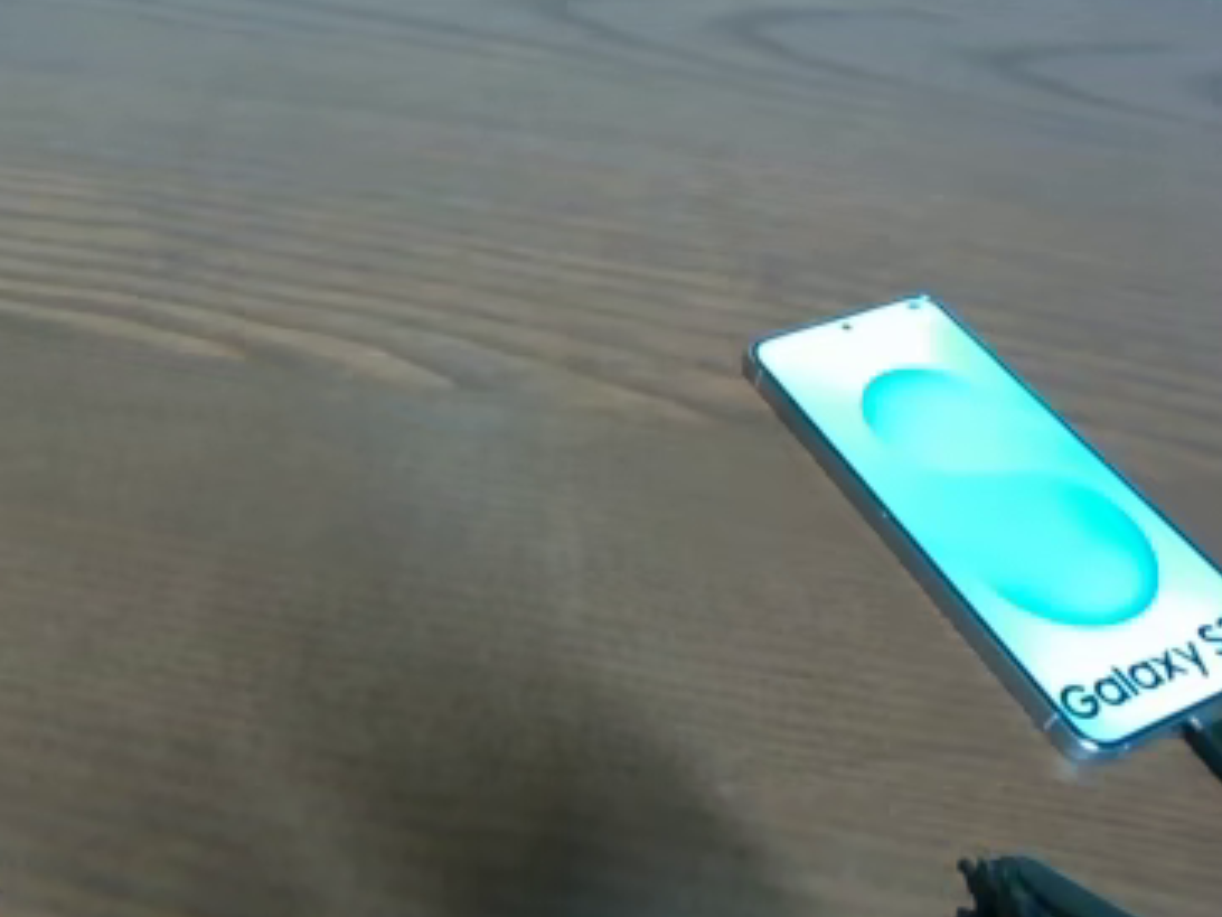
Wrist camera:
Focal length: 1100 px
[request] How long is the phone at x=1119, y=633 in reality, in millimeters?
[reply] 144 millimeters or so.
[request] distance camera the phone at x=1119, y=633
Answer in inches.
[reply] I'd estimate 10 inches.
